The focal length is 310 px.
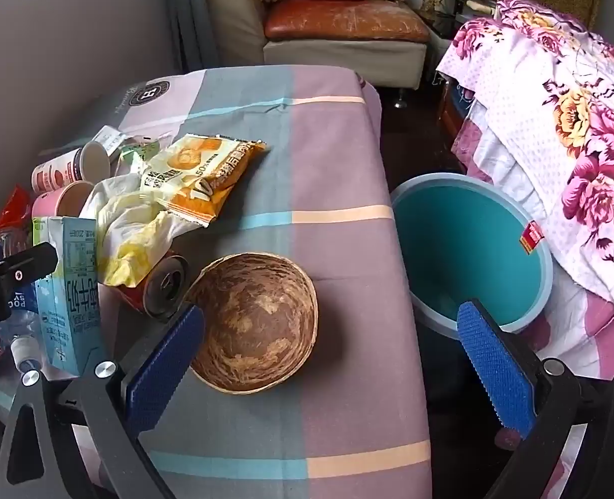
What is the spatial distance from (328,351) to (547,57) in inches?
25.56

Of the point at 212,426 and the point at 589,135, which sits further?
the point at 589,135

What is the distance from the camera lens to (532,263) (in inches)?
12.92

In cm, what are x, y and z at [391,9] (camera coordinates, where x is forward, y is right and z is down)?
(96.5, 34.0, -99.4)

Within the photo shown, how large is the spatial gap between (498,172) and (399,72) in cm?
75.7

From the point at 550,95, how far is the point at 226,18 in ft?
3.458

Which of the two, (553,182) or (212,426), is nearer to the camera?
(212,426)

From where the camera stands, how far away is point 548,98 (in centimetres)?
34.1

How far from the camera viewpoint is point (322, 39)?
0.943 meters

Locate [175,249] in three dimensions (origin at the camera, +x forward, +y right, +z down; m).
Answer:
(0.268, -0.122, 0.002)

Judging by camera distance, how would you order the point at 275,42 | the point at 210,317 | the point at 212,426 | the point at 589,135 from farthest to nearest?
the point at 275,42 > the point at 589,135 > the point at 210,317 > the point at 212,426

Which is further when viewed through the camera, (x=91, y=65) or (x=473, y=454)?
(x=91, y=65)

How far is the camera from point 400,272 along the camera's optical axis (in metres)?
0.248

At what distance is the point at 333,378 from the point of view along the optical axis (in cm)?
20.4

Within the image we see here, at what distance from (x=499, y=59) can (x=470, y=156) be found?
10.05 inches

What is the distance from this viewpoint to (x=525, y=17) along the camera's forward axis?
46.4 centimetres

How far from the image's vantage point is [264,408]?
19.4 cm

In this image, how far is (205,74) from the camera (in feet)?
1.519

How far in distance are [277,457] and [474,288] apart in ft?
1.411

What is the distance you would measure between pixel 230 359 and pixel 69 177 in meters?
0.263

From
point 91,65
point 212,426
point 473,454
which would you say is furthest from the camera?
point 91,65

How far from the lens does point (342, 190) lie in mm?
297

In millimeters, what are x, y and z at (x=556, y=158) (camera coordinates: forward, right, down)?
(344, 383, -130)
